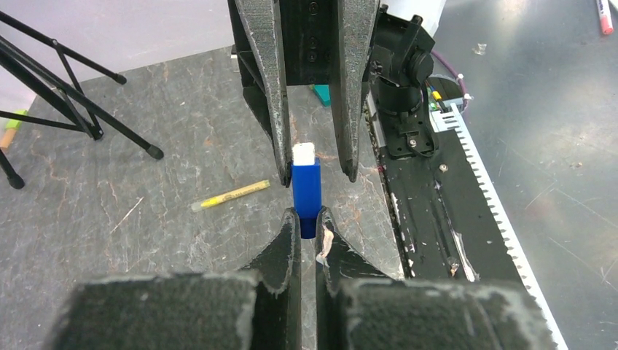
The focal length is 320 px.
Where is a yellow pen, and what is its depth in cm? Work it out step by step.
Pixel: (217, 200)
Opposite edges: (191, 208), (269, 182)
Apparent span = √((269 - 191)² + (208 - 182)²) = 82 px
True span ≈ 12.1 cm
Distance from the camera = focal length × true span / apparent span = 320 × 12.1 / 82 = 47.2 cm
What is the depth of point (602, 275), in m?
0.327
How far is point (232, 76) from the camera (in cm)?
61.1
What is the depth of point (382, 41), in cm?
37.7
